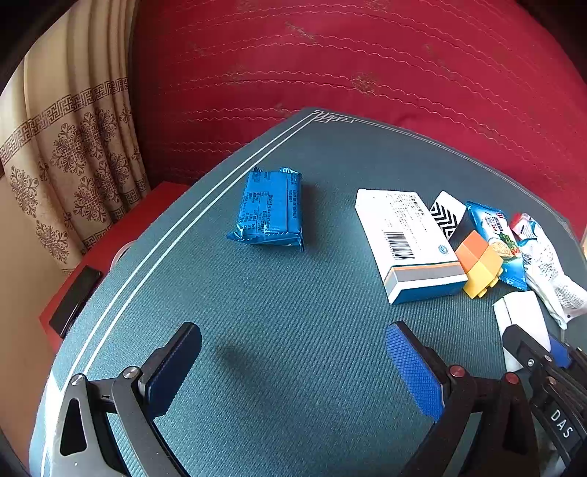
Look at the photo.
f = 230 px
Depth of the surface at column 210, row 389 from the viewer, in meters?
0.106 m
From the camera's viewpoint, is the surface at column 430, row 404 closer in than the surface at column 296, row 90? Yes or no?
yes
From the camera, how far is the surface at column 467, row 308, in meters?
0.138 m
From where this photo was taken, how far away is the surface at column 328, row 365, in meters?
0.118 m
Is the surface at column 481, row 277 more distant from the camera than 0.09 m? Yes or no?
yes
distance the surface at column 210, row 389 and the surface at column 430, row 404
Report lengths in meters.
0.109 m
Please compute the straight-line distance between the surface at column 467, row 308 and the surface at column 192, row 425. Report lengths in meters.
0.205 m
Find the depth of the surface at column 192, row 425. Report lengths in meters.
0.090 m
